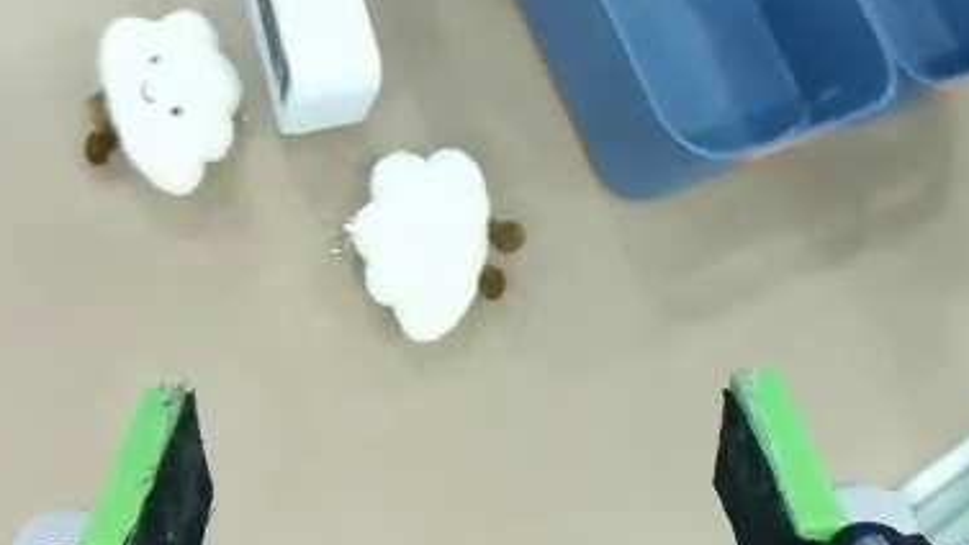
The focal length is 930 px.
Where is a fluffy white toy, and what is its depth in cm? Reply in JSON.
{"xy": [170, 88], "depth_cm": 46.4}
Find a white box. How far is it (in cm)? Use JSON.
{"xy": [314, 32], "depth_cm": 47.3}
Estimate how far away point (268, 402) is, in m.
0.465
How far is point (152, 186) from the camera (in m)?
0.488
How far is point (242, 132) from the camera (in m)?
0.516
